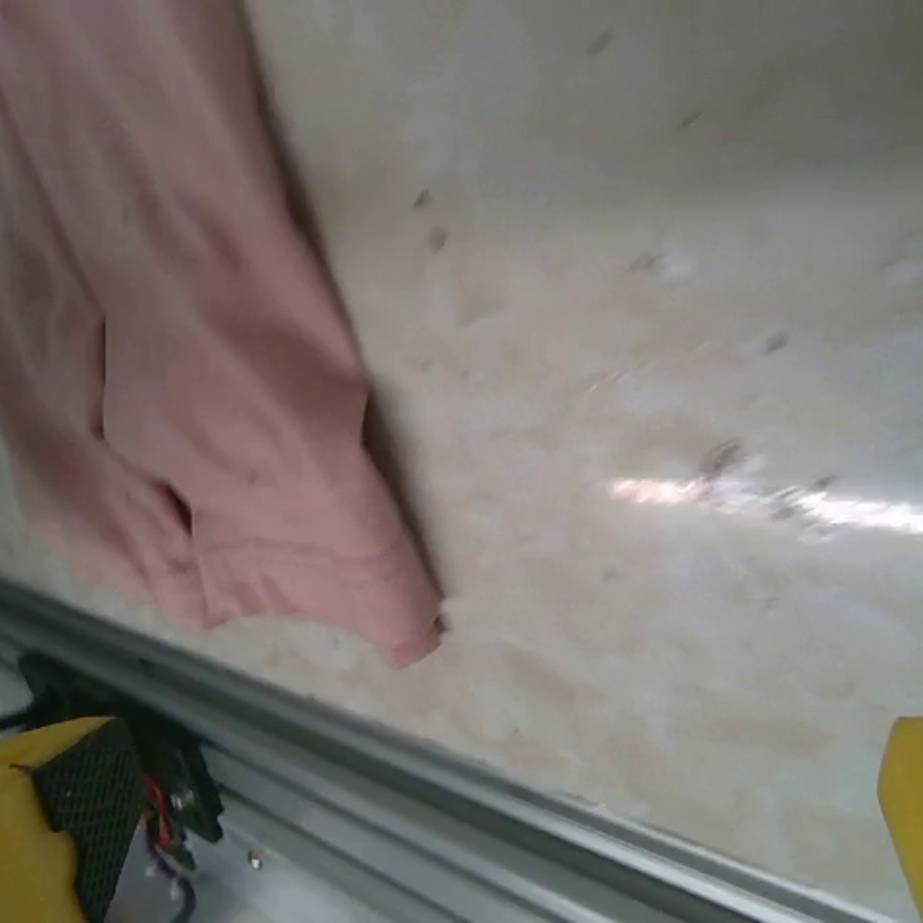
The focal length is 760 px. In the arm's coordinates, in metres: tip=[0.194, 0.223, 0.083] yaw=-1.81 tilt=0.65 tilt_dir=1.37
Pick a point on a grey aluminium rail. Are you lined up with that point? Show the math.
Grey aluminium rail: pixel (425, 835)
Where the gripper would land if lowered straight down: (737, 512)
Gap right in the image ≈ -0.089 m
Gap up in the image ≈ -0.163 m
Image right, in the arm's axes = (cos(yaw), sin(yaw)) = (cos(-1.81), sin(-1.81)) = (-0.237, -0.972)
Image up, in the arm's axes = (-sin(yaw), cos(yaw)) = (0.972, -0.237)
Move = gap right × image right + gap up × image up = -0.089 × (-0.237, -0.972) + (-0.163) × (0.972, -0.237) = (-0.137, 0.125) m
Target = tip + move = (0.194, 0.223) + (-0.137, 0.125) = (0.057, 0.348) m
Length of the move = √((-0.137)² + 0.125²) = 0.185 m
Lined up (within 0.02 m)? 0.185 ≥ 0.02, so no
